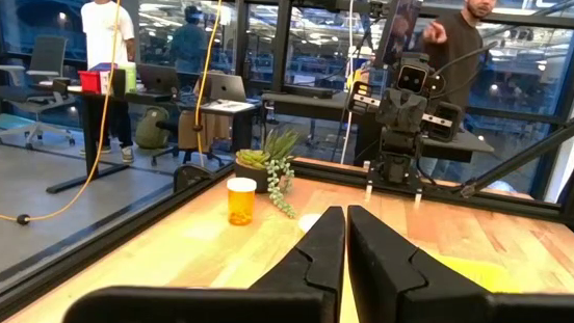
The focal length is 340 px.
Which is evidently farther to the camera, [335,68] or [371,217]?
[335,68]

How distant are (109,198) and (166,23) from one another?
1739 mm

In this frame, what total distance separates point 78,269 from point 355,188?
546mm

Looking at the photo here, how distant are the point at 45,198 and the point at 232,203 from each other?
2.618 meters

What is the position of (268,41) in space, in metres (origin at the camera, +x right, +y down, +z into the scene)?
(-0.160, -1.090, 3.054)

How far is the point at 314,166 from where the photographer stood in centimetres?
84.3

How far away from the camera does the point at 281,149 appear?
0.679 metres

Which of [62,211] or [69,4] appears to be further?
[69,4]

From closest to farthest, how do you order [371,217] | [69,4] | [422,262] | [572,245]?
[422,262]
[371,217]
[572,245]
[69,4]

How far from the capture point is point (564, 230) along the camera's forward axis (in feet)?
2.095

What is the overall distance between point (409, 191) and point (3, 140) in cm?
445.1

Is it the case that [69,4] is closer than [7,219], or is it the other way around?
[7,219]

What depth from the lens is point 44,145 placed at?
3.700m

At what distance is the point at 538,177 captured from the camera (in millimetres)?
2668

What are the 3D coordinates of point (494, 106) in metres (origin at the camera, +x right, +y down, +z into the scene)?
(1.729, -0.460, 2.696)

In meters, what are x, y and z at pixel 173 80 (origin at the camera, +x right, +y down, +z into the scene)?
(-0.821, -0.588, 2.485)

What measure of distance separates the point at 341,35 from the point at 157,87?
1533 mm

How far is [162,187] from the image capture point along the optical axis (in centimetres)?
296.0

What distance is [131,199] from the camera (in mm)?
2671

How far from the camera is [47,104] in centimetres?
372.7

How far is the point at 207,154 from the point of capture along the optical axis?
2873mm

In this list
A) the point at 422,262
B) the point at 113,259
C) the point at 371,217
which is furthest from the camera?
the point at 113,259
